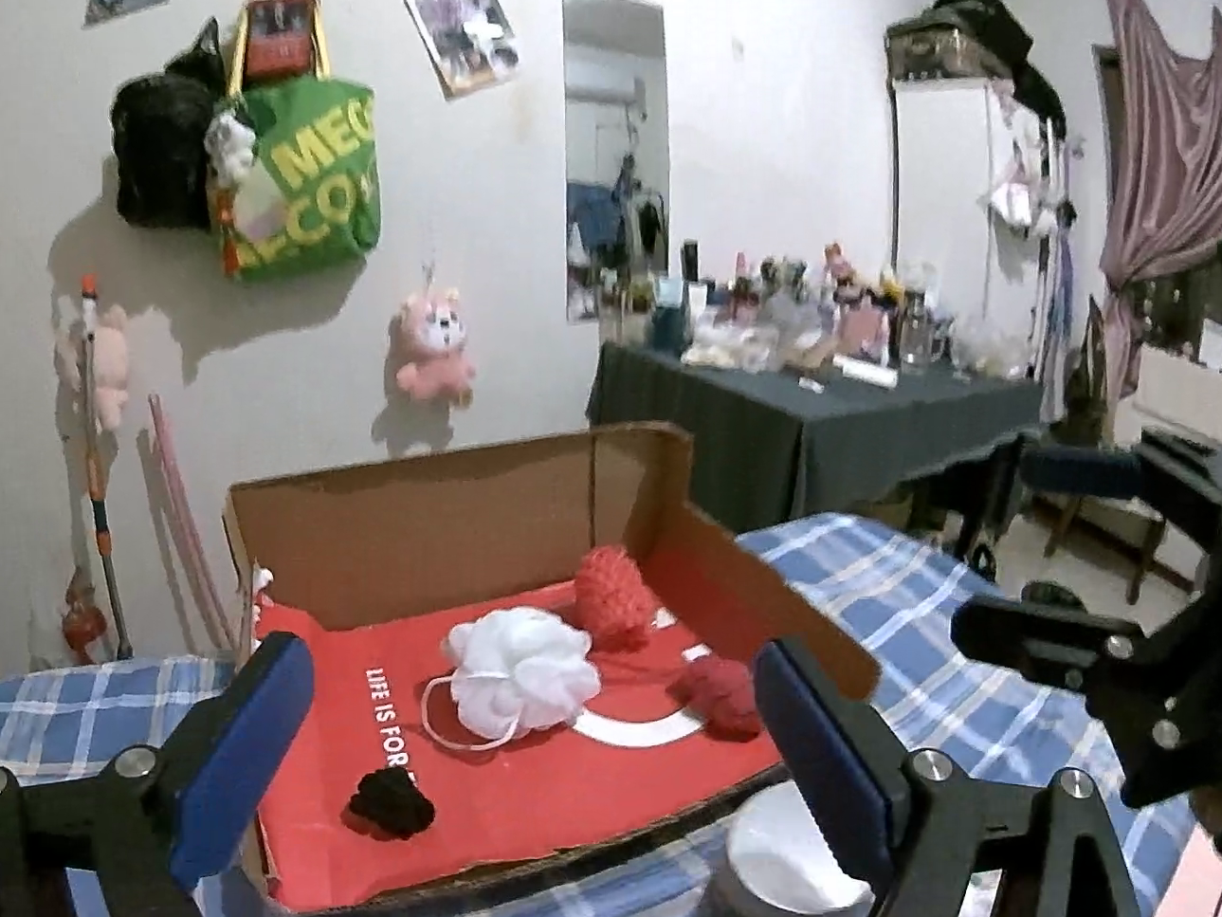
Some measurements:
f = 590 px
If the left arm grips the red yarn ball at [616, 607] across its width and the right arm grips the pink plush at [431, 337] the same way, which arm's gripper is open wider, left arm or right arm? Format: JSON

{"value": "right arm"}

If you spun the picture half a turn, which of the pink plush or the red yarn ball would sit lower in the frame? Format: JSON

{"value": "the pink plush"}

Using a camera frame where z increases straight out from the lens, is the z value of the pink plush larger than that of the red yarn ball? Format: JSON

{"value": "yes"}

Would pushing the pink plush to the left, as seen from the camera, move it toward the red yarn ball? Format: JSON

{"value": "no"}

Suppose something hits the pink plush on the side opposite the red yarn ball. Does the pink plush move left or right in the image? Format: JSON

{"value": "right"}

